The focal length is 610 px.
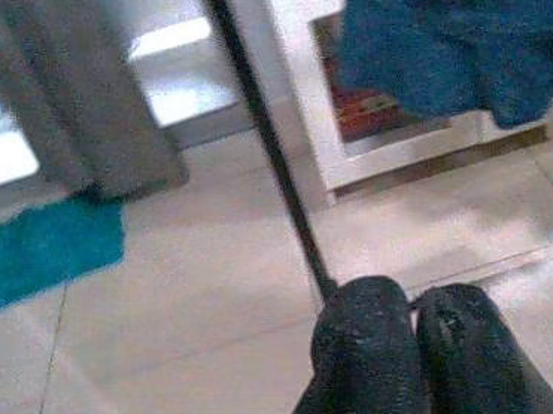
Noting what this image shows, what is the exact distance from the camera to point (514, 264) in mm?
1031

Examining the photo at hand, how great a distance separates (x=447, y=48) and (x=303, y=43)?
390 mm

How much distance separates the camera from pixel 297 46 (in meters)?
1.060

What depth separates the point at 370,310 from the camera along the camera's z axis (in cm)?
7.9

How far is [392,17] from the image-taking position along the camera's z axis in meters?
0.725

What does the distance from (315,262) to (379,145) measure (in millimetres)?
485

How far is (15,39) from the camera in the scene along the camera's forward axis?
1.229 meters

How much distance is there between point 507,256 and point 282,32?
21.79 inches

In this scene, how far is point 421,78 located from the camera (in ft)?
2.414

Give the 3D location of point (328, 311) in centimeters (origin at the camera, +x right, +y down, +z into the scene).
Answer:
(0.7, 1.5, 8.5)

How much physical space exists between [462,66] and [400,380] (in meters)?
0.705

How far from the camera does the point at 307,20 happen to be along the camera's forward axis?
1037 millimetres

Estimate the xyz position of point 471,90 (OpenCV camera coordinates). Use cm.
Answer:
(23.6, -14.2, 72.3)

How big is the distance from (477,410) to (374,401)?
1.1 cm

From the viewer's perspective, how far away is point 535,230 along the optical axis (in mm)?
1076

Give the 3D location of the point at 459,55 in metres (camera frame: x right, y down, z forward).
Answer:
(0.216, -0.178, 0.709)

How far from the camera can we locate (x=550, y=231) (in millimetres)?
1065

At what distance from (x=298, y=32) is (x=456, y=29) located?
1.332 feet
